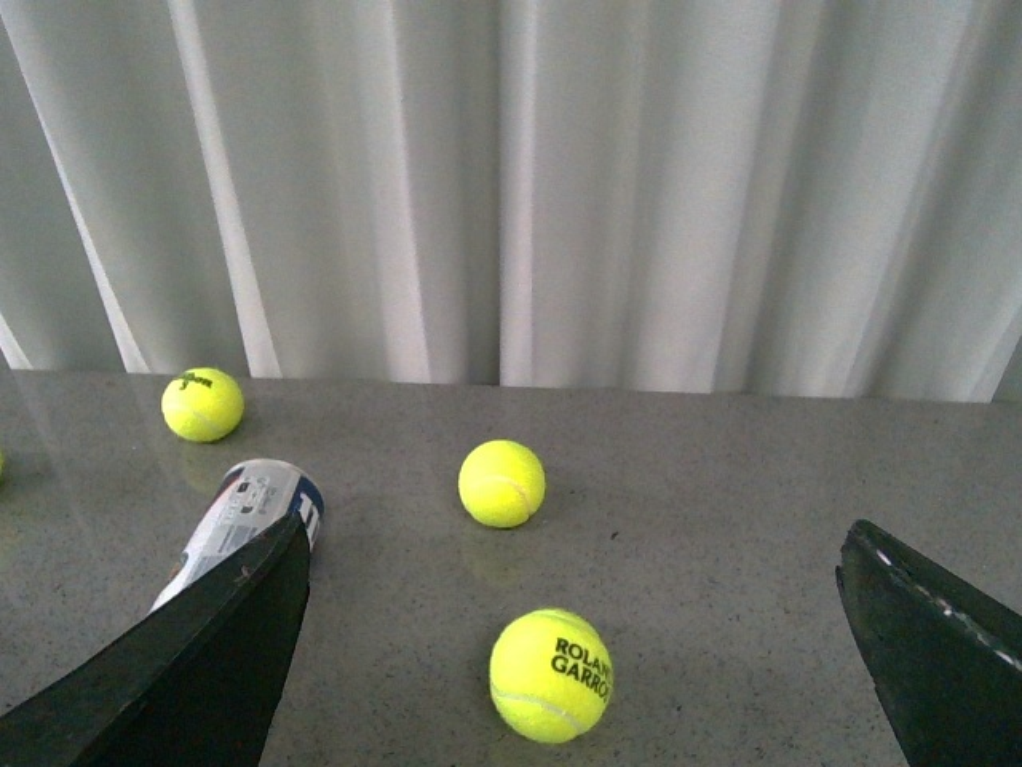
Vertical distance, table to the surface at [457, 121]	275 mm
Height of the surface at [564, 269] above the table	138 mm
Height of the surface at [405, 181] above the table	226 mm
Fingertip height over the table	272 mm
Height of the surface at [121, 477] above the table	0 mm
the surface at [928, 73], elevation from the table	322 mm
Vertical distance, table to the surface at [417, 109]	287 mm
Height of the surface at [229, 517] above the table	75 mm
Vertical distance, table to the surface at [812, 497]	0 mm
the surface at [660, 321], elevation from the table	82 mm
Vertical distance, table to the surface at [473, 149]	249 mm
